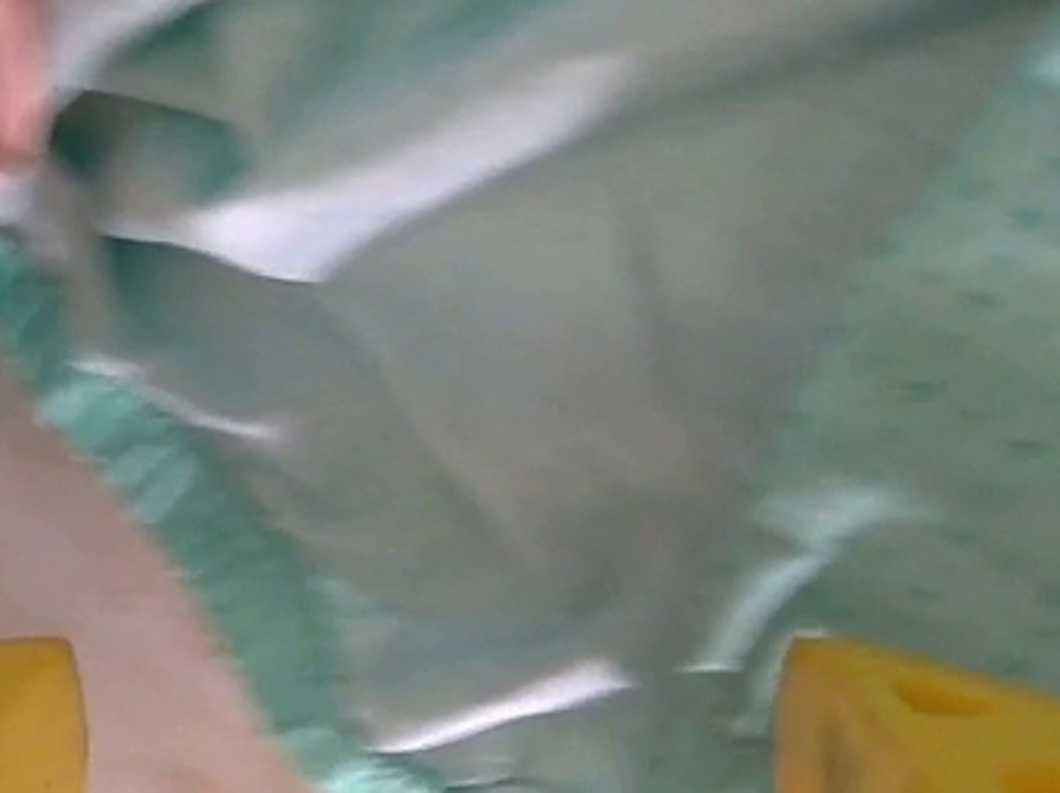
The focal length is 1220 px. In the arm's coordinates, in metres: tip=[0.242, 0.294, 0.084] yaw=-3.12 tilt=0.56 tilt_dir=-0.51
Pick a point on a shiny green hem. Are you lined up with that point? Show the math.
Shiny green hem: at (172, 490)
Going straight down, the gripper lands at: (663, 461)
Gap right in the image ≈ -0.086 m
Gap up in the image ≈ -0.024 m
Image right, in the arm's axes = (cos(yaw), sin(yaw)) = (cos(-3.12), sin(-3.12)) = (-1.000, -0.022)
Image up, in the arm's axes = (-sin(yaw), cos(yaw)) = (0.022, -1.000)
Move = gap right * image right + gap up * image up = -0.086 * (-1.000, -0.022) + (-0.024) * (0.022, -1.000) = (0.085, 0.026) m
New position = tip + move = (0.242, 0.294) + (0.085, 0.026) = (0.327, 0.320) m
Distance to move = sqrt(0.085^2 + 0.026^2) = 0.089 m
Lined up (within 0.02 m)? 0.089 >= 0.02, so no
